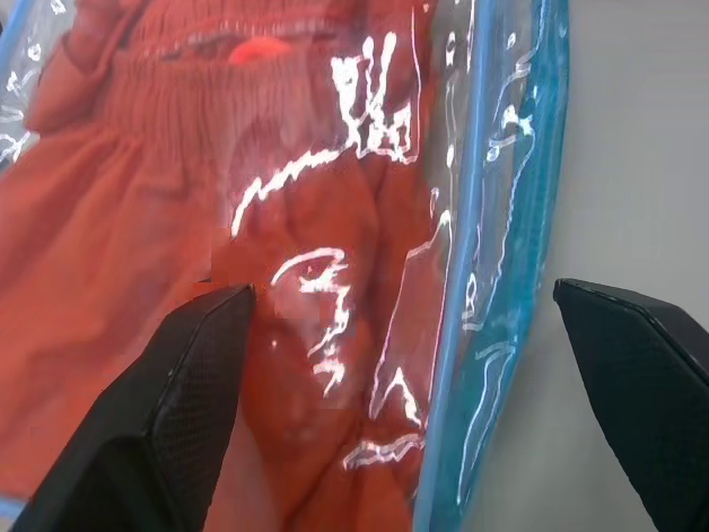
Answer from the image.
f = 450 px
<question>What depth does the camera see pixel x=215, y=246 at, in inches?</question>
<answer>That's 4.4 inches.</answer>
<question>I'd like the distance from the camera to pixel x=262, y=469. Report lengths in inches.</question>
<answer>I'd estimate 3.7 inches.</answer>
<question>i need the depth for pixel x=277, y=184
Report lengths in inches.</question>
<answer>The depth is 4.5 inches.</answer>
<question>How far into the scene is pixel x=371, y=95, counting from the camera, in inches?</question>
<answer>Somewhere near 4.7 inches.</answer>
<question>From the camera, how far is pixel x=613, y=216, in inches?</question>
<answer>Its depth is about 4.3 inches.</answer>
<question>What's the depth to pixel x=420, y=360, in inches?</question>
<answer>About 3.8 inches from the camera.</answer>
